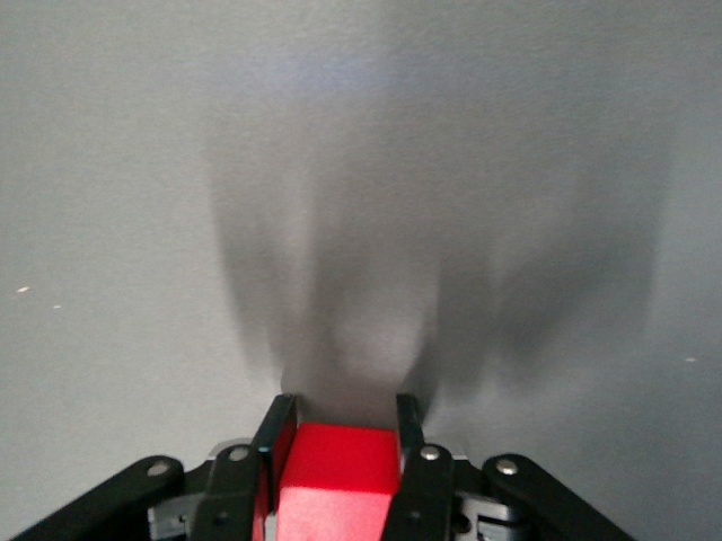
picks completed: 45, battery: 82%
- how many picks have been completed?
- 45 picks
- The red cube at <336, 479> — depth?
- The depth at the red cube at <336, 479> is 12.2 cm.
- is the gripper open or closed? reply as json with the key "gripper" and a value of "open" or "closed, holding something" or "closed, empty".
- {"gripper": "closed, holding something"}
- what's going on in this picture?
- a black robot gripper is holding a red block over a plain grey surface, with soft shadows spreading out in front of it.
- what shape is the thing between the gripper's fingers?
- it's a boxy block with flat faces and straight edges.
